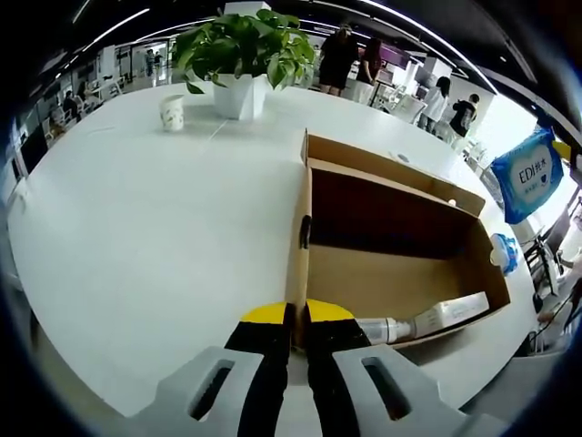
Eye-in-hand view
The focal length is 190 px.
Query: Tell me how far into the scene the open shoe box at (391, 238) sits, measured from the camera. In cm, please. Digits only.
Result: 22.9
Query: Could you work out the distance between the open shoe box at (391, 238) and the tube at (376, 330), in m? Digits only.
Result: 0.125
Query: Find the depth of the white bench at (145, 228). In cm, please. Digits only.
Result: 20.0
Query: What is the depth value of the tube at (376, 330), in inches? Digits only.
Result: 5.6
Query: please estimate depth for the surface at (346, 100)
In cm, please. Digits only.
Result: 85.4
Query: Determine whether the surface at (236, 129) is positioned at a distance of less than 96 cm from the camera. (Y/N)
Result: Y.
